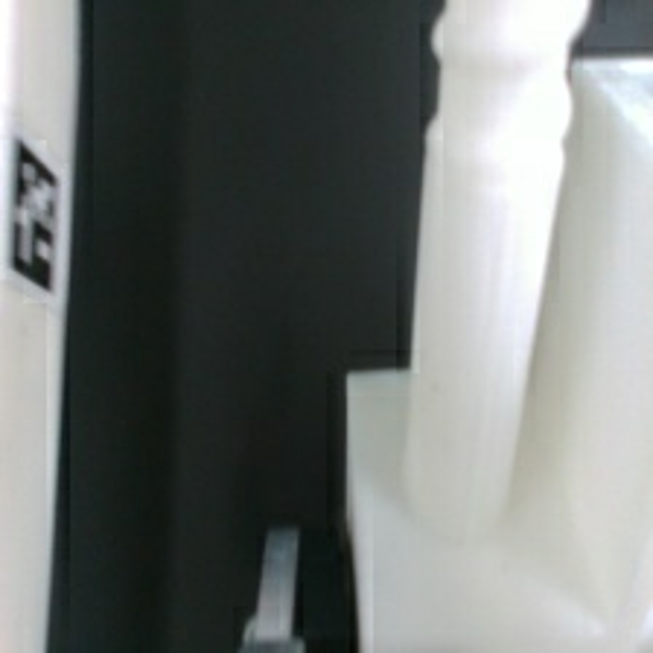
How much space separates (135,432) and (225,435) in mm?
28

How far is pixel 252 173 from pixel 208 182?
14 millimetres

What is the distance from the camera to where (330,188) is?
0.135 metres

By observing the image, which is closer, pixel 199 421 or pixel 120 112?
pixel 199 421

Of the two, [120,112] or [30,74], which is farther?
[120,112]

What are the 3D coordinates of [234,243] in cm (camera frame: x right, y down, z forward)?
(-2.8, -1.3, 13.3)

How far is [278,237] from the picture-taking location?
134 millimetres

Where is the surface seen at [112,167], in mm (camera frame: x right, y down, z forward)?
(-70, -28, 147)

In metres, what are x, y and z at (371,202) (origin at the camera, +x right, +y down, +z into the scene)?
(0.012, -0.020, 0.135)

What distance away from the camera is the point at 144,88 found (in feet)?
0.492

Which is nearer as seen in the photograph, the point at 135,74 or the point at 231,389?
the point at 231,389

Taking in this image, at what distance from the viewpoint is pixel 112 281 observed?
142 mm

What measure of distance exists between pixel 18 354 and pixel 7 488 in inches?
0.78

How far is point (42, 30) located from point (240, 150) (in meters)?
0.060

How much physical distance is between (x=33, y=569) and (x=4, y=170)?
0.061 meters

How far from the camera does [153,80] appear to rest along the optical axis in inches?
5.91

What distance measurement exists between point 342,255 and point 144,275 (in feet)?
0.195

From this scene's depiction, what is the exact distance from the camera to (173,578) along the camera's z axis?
12.6cm

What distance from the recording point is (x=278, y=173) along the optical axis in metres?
0.135

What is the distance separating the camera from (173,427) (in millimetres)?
128

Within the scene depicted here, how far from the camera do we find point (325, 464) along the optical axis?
12.9cm
